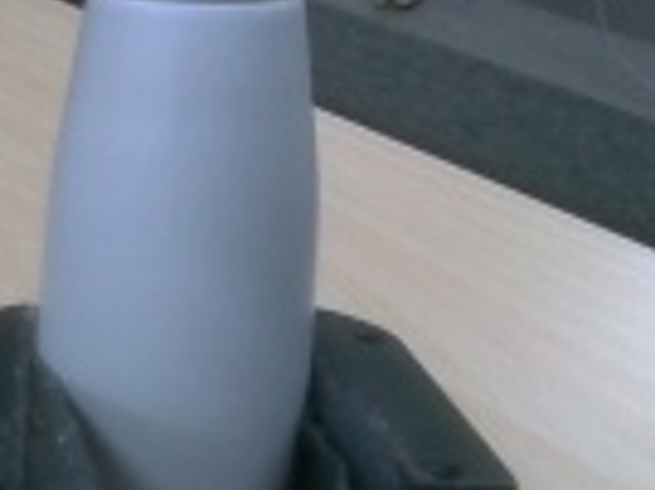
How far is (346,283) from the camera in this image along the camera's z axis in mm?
456

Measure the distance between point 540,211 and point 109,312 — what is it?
0.43m

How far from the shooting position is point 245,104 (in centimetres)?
8.4

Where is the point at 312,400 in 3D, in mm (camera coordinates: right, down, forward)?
(-1, 14, 97)

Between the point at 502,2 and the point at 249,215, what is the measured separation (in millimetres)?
1936

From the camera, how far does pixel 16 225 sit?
18.39 inches

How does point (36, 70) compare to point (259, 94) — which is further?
point (36, 70)

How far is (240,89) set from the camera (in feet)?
0.28

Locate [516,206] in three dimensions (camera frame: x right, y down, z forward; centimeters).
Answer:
(8.0, -1.6, 50.3)

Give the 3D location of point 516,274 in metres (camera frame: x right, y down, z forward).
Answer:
(0.075, 0.013, 0.470)

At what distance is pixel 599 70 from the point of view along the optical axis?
181.3cm

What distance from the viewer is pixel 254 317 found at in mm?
87

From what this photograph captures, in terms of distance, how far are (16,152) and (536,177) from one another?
1186 mm

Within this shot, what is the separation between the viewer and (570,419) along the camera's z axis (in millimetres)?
412

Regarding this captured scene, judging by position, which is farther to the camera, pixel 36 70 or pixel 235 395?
pixel 36 70

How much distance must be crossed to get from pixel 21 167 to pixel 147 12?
43.8 cm

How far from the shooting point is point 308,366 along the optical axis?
0.313ft

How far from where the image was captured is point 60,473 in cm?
8.3

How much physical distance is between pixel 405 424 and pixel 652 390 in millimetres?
362

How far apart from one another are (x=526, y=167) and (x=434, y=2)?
1.497 ft

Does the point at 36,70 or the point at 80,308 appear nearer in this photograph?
the point at 80,308
